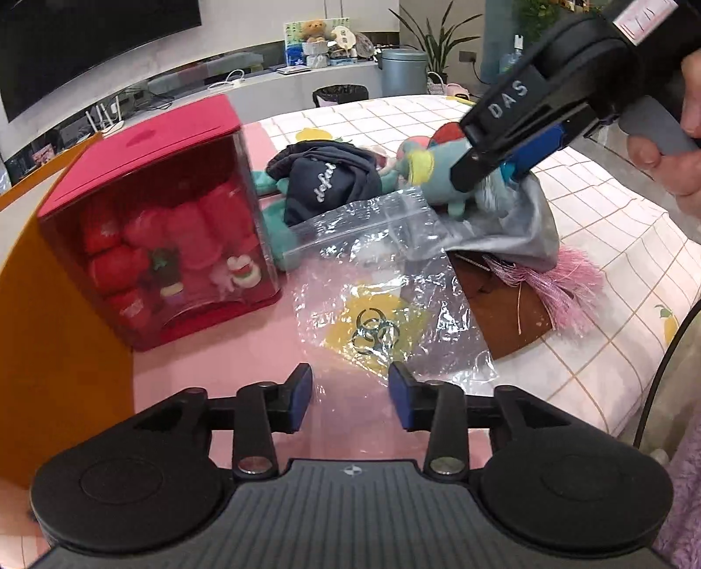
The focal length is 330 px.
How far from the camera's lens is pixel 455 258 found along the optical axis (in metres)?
0.222

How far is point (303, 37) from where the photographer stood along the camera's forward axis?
131.4 centimetres

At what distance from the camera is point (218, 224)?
0.516 ft

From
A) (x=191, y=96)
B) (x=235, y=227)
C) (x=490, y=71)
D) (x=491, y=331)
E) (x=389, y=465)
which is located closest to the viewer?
(x=389, y=465)

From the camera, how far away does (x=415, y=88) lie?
1362 mm

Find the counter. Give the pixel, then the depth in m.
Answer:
(210, 350), 0.189 m

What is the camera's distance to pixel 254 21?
117.6 cm

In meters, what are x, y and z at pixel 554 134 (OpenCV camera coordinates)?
(0.127, -0.099, 0.158)

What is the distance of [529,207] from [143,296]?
247mm

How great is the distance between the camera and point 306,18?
126.8 centimetres

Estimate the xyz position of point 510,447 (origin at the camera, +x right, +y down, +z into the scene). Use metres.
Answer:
(0.036, 0.034, 0.061)

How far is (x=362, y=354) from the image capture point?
0.589ft

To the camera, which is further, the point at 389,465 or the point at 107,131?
the point at 107,131

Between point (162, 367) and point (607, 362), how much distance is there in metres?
0.293

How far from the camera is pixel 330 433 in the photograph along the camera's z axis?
0.155m

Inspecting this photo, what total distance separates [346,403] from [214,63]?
1805 millimetres

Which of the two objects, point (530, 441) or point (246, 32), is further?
point (246, 32)

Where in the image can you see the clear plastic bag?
(386, 302)

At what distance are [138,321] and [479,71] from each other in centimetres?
260.9
